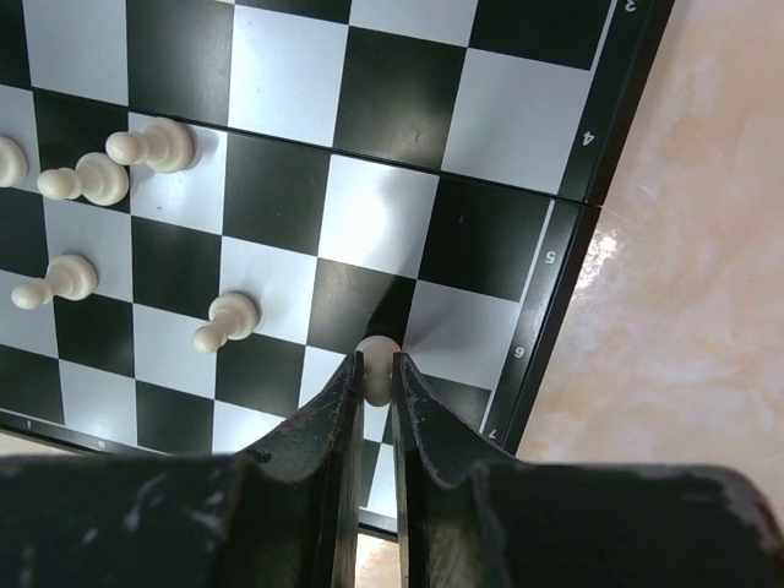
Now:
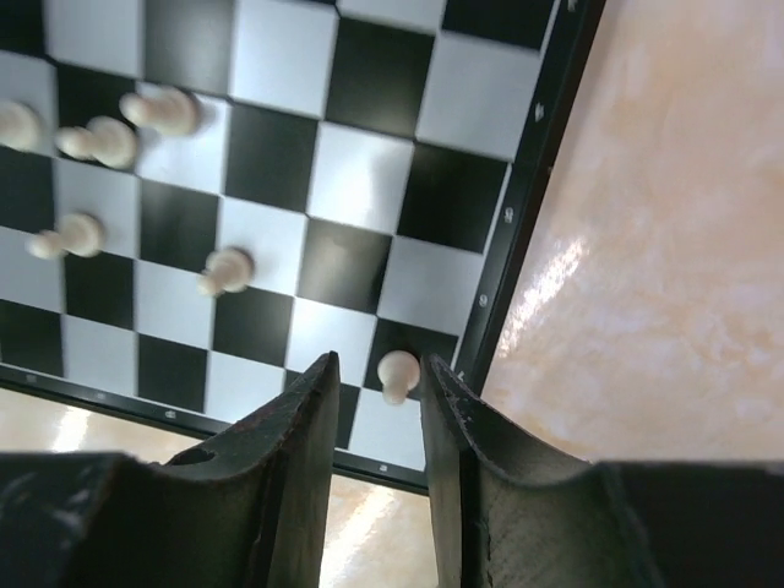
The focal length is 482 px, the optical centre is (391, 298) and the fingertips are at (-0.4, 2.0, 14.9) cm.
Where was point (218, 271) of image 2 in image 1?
[220, 317]
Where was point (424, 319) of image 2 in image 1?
[450, 370]
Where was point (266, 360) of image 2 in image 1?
[275, 412]
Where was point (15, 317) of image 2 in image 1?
[10, 362]
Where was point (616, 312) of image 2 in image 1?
[673, 361]
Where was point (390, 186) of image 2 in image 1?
[411, 226]
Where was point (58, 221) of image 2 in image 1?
[49, 263]
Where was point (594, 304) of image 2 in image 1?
[647, 352]
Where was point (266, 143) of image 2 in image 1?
[270, 179]
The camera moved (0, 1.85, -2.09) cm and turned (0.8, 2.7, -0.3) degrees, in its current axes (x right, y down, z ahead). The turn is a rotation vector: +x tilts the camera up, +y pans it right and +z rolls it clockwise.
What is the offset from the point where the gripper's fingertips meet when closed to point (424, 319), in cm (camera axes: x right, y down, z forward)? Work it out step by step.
Same point in image 1: (450, 370)
Lens distortion: small
With the camera's turn undone = (450, 370) rotated by (-0.8, -2.7, 0.3) degrees = (427, 377)
Shift in y = 377 - 319 = 58 px
Pixels from centre = 377 - 298 = 79 px
Depth = (focal length * move down - pixels from centre * move ahead) / shift = (482 * 1.85 - 79 * (-2.09)) / 58 = (891.7 - (-165.11)) / 58 = 1056.81 / 58 = 18.2 cm
Right of the camera = (x - centre x) * depth / focal length = (424 - 391) * 18.2 / 482 = 1.2 cm
Down from the camera = (y - centre y) * depth / focal length = (319 - 298) * 18.2 / 482 = 0.8 cm
Offset = (right, down, depth) - fingertips = (1.2, 0.8, 18.2) - (-0.4, 2.0, 14.9) = (1.6, -1.2, 3.3) cm
Between the fingers? no
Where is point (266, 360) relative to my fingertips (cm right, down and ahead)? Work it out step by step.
Same point in image 1: (275, 412)
Lens distortion: small
With the camera's turn undone = (275, 412) rotated by (-0.8, -2.7, 0.3) degrees = (250, 420)
Shift in y = 420 - 360 = 60 px
Pixels from centre = 420 - 298 = 122 px
Depth = (focal length * move down - pixels from centre * move ahead) / shift = (482 * 1.85 - 122 * (-2.09)) / 60 = (891.7 - (-254.98)) / 60 = 1146.68 / 60 = 19.1 cm
Right of the camera = (x - centre x) * depth / focal length = (266 - 391) * 19.1 / 482 = -5.0 cm
Down from the camera = (y - centre y) * depth / focal length = (360 - 298) * 19.1 / 482 = 2.5 cm
Offset = (right, down, depth) - fingertips = (-5.0, 2.5, 19.1) - (-0.4, 2.0, 14.9) = (-4.6, 0.5, 4.2) cm
Between the fingers? no
